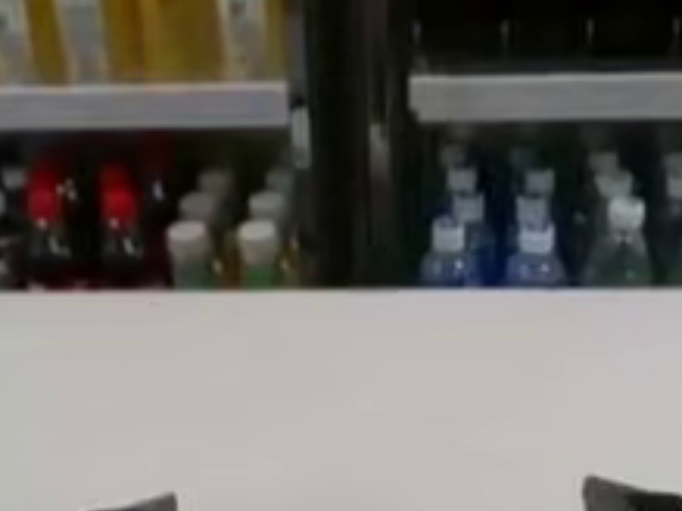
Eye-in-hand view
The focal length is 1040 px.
### Looking from the camera, how much further away is the point at (85, 163) than the point at (225, 91)?
17.5 cm.

### If you measured straight from the point at (85, 253) to the point at (85, 163) with a ruler, what would you get?
10.8 cm.

### Tell me the distance from the viewpoint to the point at (85, 253).
103.0 cm.

### How far does the point at (565, 263) lie from the point of view of this shot?
100.5 cm.

### How far would I have to move to get from the point at (565, 263) to the point at (493, 266) in a straight line?
7.2 cm.

### Estimate how far from the lens the point at (216, 197) is.
106.6 cm.

